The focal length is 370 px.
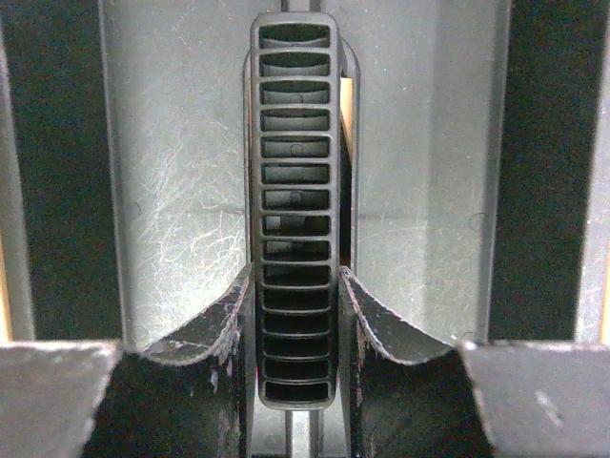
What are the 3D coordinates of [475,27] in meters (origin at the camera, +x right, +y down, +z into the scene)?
(0.072, -0.085, 0.155)

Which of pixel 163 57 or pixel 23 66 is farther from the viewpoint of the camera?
pixel 163 57

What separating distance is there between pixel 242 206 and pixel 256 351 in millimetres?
83

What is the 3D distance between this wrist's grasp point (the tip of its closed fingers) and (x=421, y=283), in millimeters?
62

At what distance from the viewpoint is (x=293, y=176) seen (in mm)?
121

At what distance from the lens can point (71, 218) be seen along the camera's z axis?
0.481 feet

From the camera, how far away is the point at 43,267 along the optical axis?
0.438 feet

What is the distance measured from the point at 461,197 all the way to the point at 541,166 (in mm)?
34

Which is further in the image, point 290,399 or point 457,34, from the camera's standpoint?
point 457,34

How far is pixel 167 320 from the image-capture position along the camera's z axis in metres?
0.176

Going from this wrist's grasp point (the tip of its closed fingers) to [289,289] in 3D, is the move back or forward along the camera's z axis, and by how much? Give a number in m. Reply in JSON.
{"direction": "back", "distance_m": 0.031}

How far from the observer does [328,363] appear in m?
0.122

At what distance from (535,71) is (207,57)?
131 mm

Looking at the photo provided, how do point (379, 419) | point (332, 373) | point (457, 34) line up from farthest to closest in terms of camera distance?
point (457, 34) > point (332, 373) > point (379, 419)

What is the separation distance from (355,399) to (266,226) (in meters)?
0.062

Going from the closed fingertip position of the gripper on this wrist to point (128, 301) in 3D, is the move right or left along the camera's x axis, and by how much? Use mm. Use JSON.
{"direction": "left", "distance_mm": 79}

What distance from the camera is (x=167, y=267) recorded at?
173 mm

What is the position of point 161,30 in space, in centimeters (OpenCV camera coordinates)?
(-6.0, -8.5, 15.6)

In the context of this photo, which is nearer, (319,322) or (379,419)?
(379,419)

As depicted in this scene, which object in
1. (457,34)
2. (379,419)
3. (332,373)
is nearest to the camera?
(379,419)

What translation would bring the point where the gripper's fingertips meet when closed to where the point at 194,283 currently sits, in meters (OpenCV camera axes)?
(-0.049, 0.007, 0.025)

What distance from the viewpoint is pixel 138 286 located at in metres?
0.173

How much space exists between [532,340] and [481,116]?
0.095 metres

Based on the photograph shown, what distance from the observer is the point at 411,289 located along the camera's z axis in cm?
17.3

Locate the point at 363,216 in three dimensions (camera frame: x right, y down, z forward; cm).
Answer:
(2.7, -0.6, 16.9)

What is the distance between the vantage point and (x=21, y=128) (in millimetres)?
125

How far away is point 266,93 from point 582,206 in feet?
0.364
